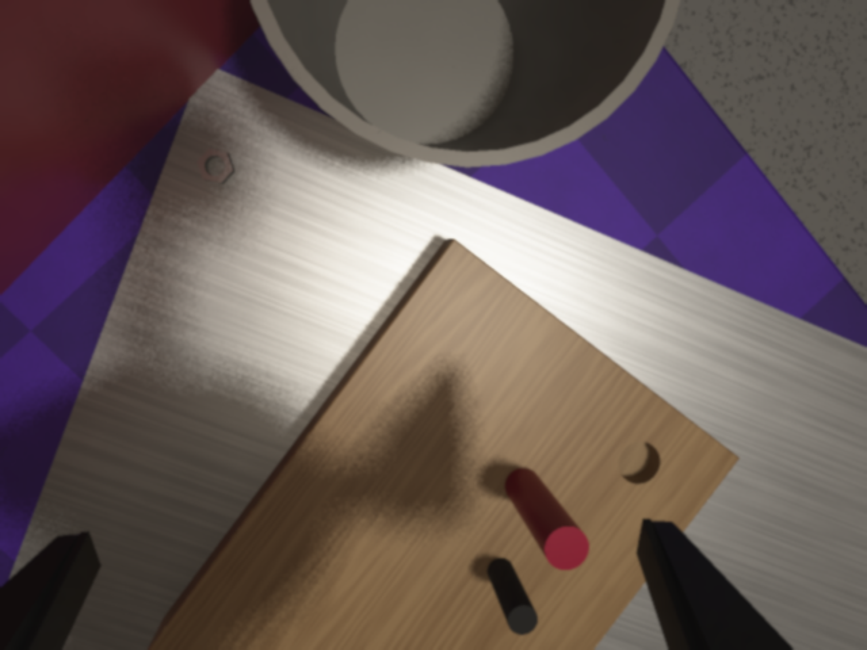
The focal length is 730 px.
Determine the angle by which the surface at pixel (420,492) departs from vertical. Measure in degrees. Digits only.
90
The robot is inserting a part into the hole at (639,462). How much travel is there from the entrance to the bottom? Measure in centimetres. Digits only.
0.8
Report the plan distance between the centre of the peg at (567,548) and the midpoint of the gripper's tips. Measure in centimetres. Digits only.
5.8
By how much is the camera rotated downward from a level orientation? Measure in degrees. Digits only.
81
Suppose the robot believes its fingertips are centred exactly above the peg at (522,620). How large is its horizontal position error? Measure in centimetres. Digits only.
7.1
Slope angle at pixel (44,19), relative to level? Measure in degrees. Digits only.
90
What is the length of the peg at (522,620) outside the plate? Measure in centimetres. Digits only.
3.2
